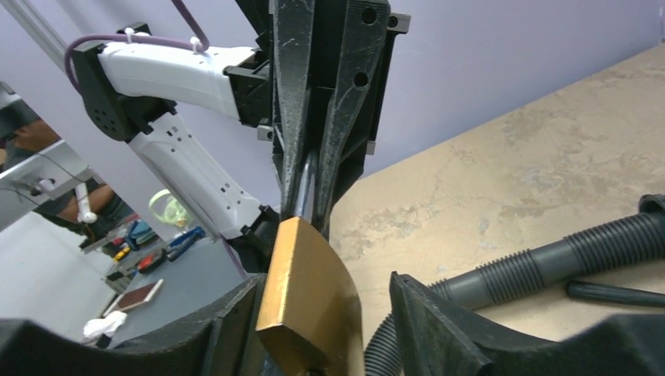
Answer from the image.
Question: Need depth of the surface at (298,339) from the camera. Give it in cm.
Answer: around 9.7 centimetres

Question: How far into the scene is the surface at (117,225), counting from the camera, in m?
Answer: around 1.611 metres

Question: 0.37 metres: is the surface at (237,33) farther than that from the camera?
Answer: yes

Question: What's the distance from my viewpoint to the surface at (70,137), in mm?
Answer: around 951 millimetres

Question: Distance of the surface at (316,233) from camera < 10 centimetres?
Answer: no

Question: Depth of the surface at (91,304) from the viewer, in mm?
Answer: around 2366 millimetres

